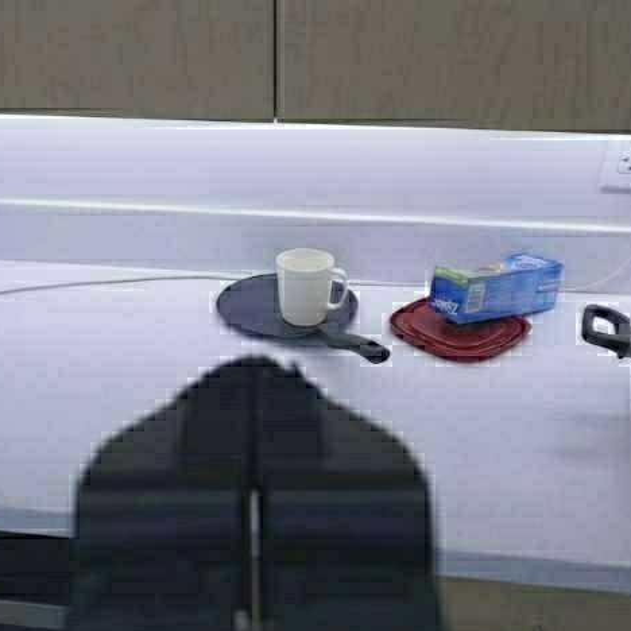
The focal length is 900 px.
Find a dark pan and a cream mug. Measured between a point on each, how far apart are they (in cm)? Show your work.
Dark pan: pixel (277, 314), depth: about 117.1 cm
Cream mug: pixel (306, 286), depth: about 110.8 cm
Offset in the image plane: about 4.9 cm
Depth offset = 117.1 - 110.8 = 6.3 cm
Distance = sqrt(offset in the image plane^2 + depth offset^2) = sqrt(4.9^2 + 6.3^2) = 8.0 cm
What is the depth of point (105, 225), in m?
1.297
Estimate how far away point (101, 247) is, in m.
1.315
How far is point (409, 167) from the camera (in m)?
1.192
